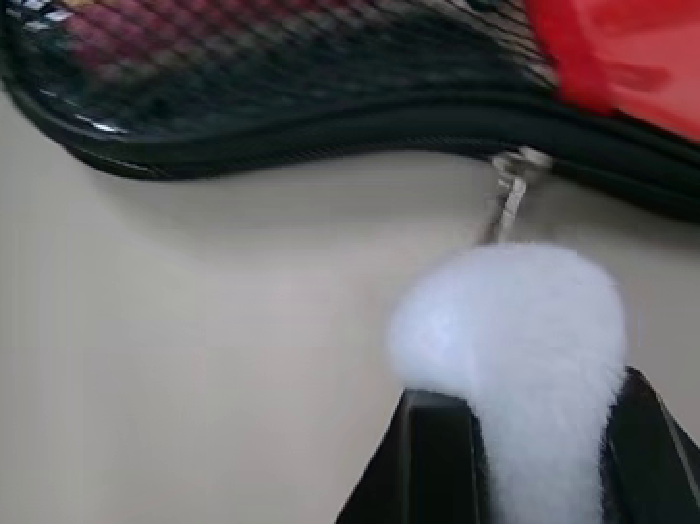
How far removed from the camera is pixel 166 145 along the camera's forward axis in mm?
161

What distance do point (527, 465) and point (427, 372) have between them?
15mm

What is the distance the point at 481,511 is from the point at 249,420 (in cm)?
10.4

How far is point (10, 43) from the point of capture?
0.541ft

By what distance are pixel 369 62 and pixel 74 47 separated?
0.060 meters

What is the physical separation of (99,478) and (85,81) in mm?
80

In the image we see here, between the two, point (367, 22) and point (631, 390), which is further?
point (367, 22)

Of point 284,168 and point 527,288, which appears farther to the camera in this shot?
point 284,168

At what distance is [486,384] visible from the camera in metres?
0.075

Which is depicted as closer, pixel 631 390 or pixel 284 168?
pixel 631 390

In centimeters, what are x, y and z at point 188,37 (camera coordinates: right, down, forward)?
(-3.3, -4.6, 16.5)

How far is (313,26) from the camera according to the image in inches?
6.50

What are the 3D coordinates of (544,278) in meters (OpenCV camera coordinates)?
(0.022, 0.002, 0.082)

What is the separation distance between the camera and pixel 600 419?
7.2cm

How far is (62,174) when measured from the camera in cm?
18.2

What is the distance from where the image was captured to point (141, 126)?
0.160 m

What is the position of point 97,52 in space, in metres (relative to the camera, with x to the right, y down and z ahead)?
(-0.051, -0.042, 0.165)

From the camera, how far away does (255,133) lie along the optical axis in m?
0.162

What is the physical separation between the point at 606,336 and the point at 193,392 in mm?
106

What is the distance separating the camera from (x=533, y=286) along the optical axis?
82mm
